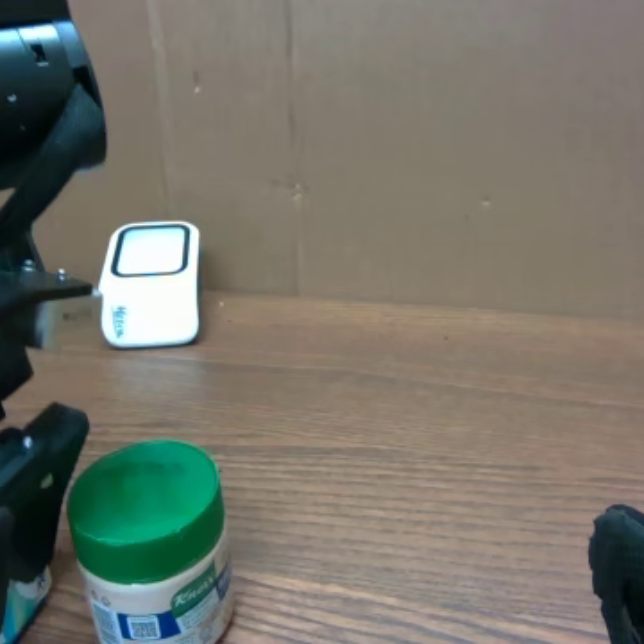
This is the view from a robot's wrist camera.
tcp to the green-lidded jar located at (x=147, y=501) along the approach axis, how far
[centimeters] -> 12.0 centimeters
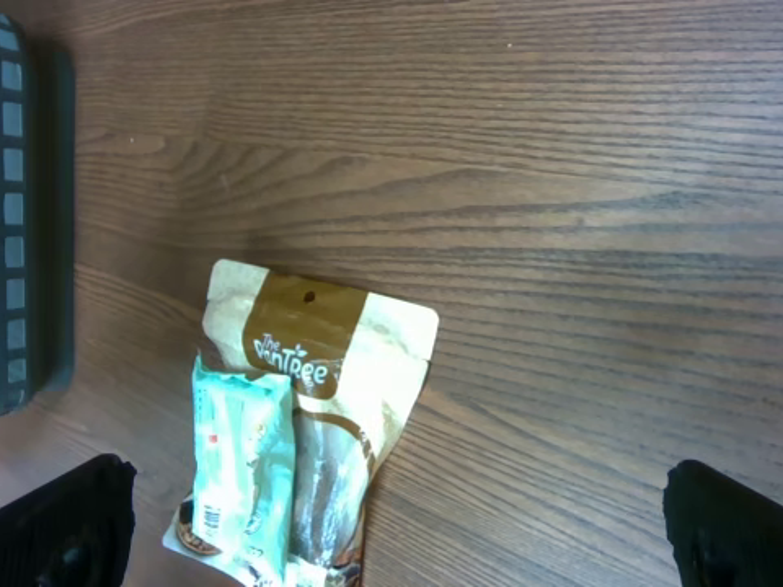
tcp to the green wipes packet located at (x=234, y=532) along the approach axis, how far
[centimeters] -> 15.6 centimeters
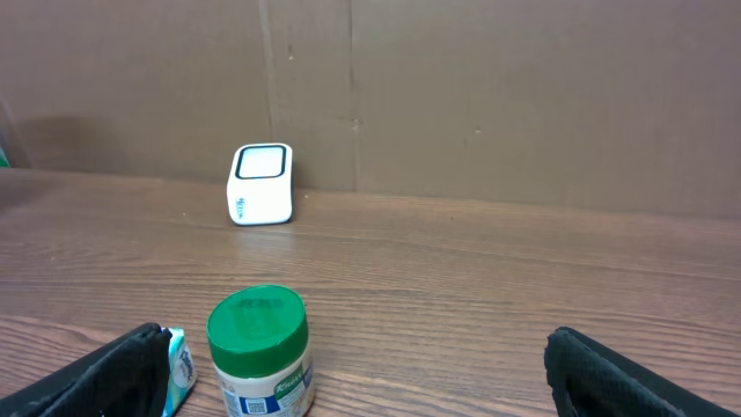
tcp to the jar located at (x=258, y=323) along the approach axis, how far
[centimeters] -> 12.1 centimeters
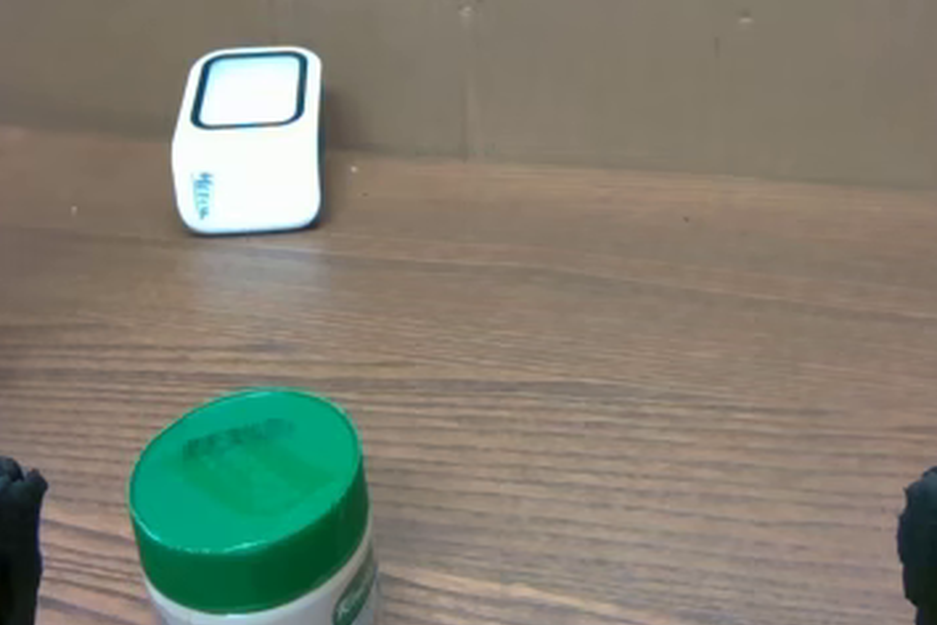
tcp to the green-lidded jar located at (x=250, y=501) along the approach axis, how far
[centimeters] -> 10.5 centimeters
